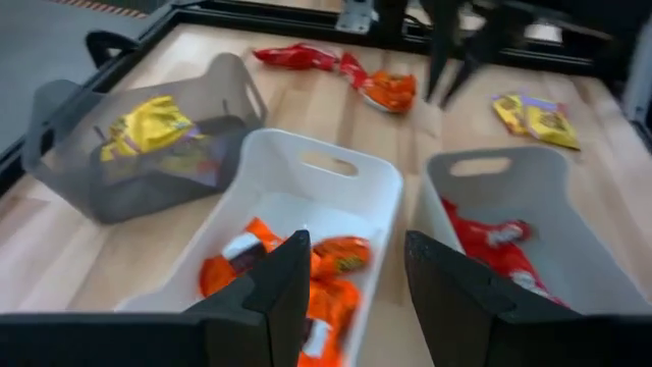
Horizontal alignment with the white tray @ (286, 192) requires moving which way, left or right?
Left.

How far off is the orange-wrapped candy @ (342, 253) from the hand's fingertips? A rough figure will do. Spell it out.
Seven inches.

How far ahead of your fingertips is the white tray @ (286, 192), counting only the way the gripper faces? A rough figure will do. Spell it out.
Nine inches.

